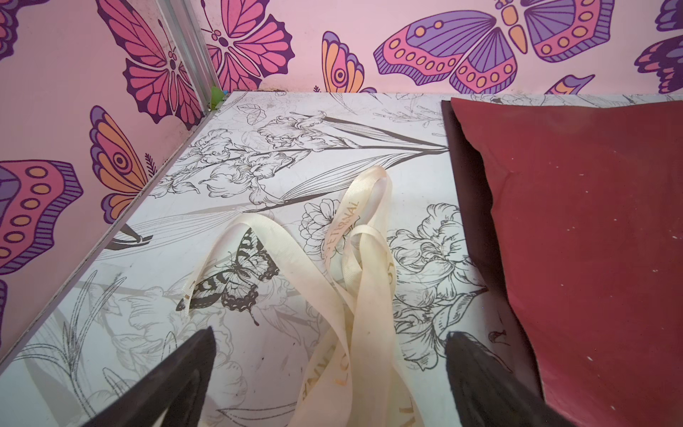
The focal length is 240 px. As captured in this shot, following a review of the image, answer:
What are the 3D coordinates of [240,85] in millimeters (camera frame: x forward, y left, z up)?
(442, 161, 211)

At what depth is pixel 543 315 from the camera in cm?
15.2

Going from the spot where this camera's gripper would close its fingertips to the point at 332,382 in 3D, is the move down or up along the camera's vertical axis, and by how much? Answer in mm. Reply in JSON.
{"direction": "down", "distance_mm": 43}

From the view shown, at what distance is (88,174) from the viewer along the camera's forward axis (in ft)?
0.88

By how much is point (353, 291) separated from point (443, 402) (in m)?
0.08

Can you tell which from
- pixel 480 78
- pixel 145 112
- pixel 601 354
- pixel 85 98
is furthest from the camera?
pixel 480 78

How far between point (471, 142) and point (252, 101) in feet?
1.04

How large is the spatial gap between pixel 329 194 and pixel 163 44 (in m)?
0.34

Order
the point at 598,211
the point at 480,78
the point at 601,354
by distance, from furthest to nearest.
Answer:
the point at 480,78 → the point at 598,211 → the point at 601,354

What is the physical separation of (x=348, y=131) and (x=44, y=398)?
33.4 centimetres

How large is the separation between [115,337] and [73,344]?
2.9 cm

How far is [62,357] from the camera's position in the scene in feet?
0.54

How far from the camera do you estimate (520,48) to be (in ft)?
1.13

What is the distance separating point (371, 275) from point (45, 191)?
31.6 cm

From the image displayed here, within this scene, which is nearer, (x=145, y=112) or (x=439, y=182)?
(x=439, y=182)

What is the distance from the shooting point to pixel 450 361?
0.09 meters

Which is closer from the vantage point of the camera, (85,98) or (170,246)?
(170,246)

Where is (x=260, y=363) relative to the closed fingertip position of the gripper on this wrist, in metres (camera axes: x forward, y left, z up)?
(0.061, 0.043, -0.043)

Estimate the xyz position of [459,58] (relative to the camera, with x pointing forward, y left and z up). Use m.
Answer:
(0.364, -0.201, 0.214)

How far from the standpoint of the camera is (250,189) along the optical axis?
25.8cm

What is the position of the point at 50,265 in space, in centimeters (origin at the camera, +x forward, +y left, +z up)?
(23.9, 27.6, -5.3)

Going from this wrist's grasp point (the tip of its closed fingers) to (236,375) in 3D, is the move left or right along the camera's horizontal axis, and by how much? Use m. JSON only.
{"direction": "left", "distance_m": 0.057}

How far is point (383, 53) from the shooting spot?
1.229 feet

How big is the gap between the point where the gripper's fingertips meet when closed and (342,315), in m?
0.06

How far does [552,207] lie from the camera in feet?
0.71

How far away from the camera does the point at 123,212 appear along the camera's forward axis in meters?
0.31

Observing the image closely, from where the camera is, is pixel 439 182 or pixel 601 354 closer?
pixel 601 354
